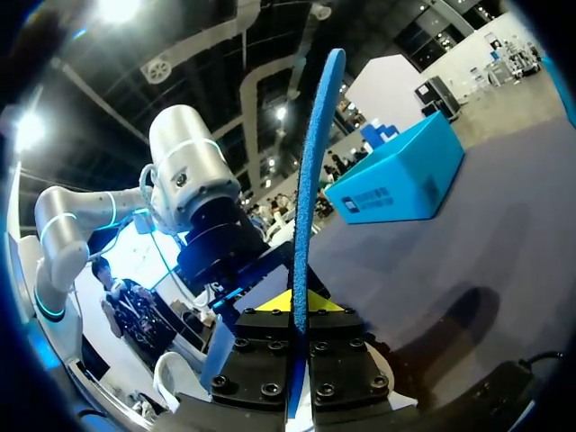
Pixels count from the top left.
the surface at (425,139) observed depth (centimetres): 30.7
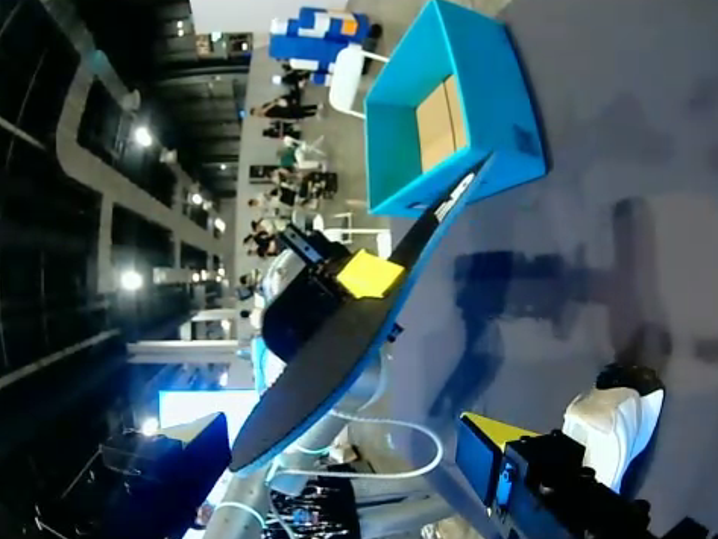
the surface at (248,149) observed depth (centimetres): 635.2
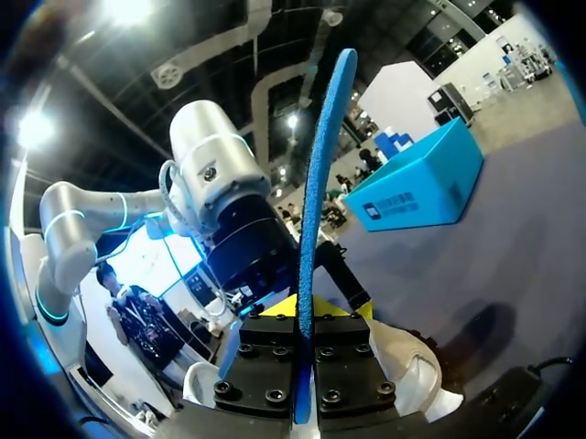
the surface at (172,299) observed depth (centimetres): 257.8
